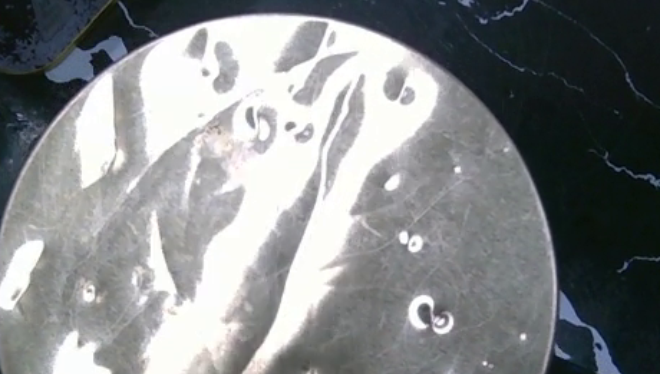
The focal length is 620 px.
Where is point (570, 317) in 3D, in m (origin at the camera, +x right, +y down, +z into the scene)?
(0.060, 0.033, 0.157)

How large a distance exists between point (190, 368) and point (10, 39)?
0.102 m

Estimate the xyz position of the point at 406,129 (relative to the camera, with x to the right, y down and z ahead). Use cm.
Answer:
(1.1, -0.8, 8.9)

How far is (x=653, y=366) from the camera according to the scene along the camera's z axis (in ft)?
0.510

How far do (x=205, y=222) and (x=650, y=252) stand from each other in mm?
127

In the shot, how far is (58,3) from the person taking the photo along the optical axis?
0.145 metres

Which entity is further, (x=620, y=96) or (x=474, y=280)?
(x=620, y=96)

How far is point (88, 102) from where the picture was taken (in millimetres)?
87

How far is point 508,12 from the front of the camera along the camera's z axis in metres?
0.175

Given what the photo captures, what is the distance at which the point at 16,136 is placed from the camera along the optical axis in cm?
15.5

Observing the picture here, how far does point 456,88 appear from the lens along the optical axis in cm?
9.2

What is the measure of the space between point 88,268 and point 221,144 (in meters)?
0.025

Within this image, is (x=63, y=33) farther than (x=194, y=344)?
Yes

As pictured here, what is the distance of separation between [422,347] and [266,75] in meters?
0.043

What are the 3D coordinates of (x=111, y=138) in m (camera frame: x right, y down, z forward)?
(-0.031, -0.007, 0.086)

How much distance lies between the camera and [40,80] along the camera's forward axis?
0.159 metres

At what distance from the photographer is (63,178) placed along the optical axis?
85 mm

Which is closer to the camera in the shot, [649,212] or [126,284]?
[126,284]

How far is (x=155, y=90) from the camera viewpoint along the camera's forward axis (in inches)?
3.43

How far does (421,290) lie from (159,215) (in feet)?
0.120

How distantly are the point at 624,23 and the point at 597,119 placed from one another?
29 mm
